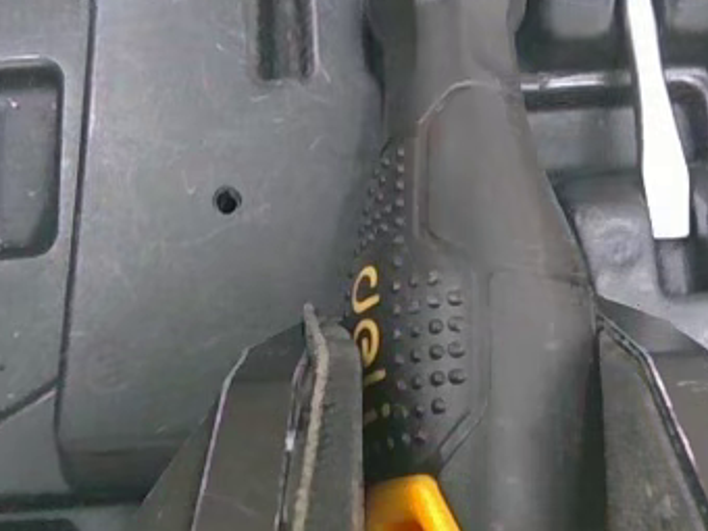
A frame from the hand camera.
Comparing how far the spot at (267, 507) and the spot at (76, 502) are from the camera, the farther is the spot at (76, 502).
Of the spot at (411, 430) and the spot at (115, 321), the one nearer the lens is the spot at (411, 430).
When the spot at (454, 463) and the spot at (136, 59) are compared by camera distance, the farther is the spot at (136, 59).
